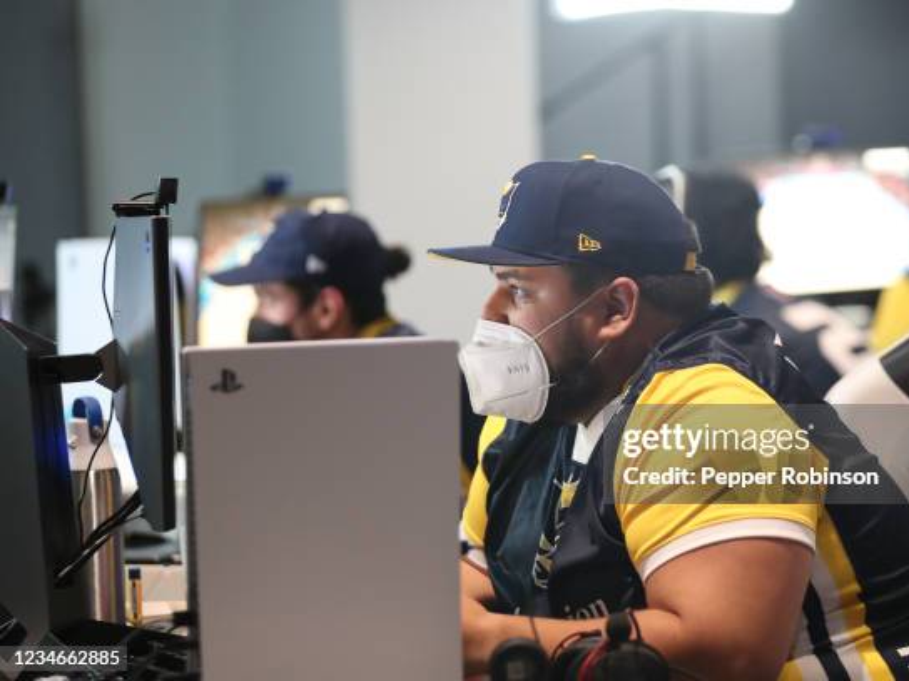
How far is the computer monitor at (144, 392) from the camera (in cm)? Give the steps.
Edge pixels: (138, 216), (152, 526)
True size ≈ 33.1 cm
Size in pixels = √((152 - 138)² + (526 - 216)²) = 310 px
Focal length ≈ 2540 px
Distance from the camera = focal length × true size / size in pixels = 2540 × 33.1 / 310 = 271.2 cm
